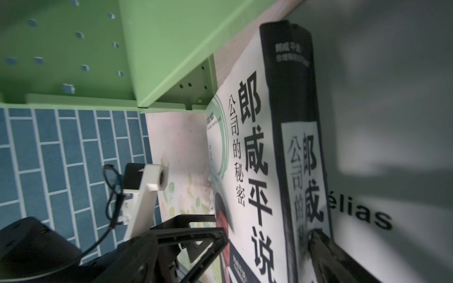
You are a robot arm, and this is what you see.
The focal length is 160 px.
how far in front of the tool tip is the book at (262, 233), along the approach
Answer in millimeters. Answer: Roughly 8 mm ahead of the tips.
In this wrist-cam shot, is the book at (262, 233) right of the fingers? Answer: Yes.
